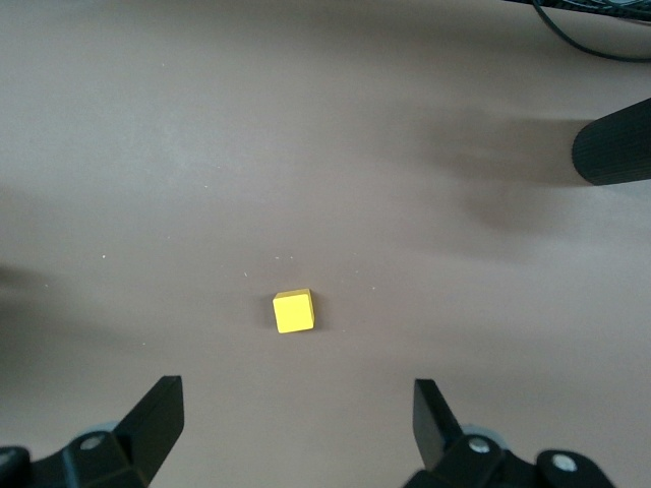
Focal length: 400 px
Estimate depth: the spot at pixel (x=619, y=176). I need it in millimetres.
497 millimetres

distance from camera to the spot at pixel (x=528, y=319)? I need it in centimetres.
58.6 centimetres

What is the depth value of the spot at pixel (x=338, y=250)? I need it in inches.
23.1 inches

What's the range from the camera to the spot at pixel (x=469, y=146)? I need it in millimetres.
572 millimetres

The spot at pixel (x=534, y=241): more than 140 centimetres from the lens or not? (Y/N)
N

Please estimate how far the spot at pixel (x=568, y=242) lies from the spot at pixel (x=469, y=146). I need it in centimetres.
20.4 centimetres

